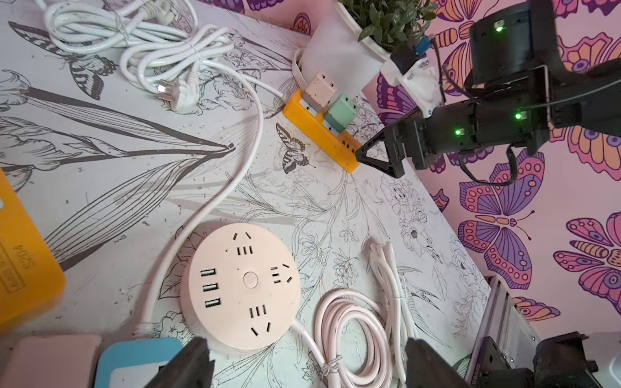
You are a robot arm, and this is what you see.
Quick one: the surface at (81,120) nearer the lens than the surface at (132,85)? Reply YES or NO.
YES
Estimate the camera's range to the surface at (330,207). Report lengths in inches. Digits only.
15.5
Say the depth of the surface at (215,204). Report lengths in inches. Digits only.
11.1
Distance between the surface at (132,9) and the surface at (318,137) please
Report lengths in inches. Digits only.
10.8
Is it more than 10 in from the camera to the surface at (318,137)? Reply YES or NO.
YES
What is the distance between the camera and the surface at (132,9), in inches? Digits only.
12.0
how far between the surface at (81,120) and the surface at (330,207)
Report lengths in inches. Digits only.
11.6
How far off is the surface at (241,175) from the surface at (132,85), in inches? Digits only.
5.9
